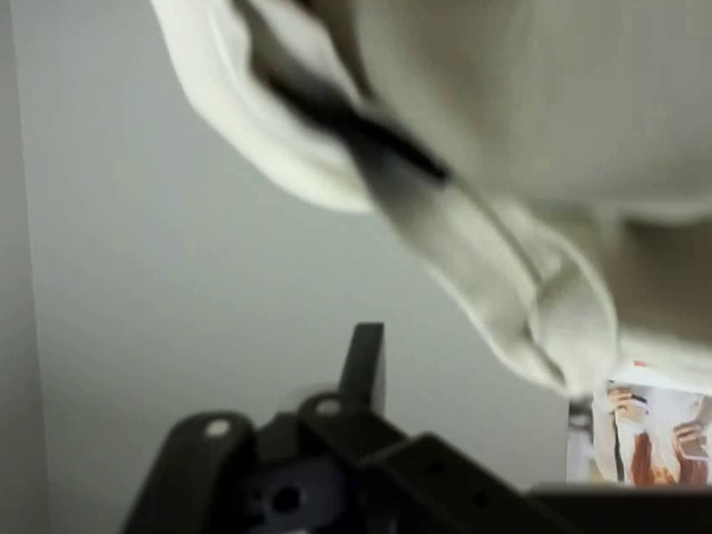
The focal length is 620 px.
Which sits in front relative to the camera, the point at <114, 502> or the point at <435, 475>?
The point at <435, 475>
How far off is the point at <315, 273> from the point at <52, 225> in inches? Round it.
20 inches
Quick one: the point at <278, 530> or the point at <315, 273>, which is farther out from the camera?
The point at <315, 273>
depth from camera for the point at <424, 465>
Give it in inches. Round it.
4 inches
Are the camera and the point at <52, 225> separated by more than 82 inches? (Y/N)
N
